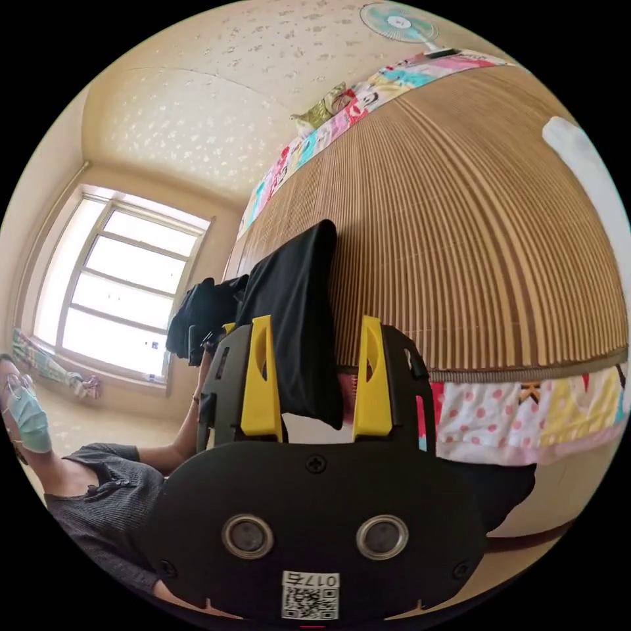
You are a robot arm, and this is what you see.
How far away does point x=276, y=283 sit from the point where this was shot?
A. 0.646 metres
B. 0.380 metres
B. 0.380 metres
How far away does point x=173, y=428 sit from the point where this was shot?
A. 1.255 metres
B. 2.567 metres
A. 1.255 metres
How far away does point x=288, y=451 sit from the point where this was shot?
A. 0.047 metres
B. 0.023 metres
A. 0.047 metres
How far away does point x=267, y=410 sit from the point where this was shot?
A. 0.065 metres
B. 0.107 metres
A. 0.065 metres
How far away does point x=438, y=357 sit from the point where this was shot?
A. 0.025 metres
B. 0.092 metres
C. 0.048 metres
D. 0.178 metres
D. 0.178 metres
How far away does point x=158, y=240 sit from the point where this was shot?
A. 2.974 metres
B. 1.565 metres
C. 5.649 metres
B. 1.565 metres
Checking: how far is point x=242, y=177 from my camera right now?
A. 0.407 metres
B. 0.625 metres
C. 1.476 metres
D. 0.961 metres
C. 1.476 metres
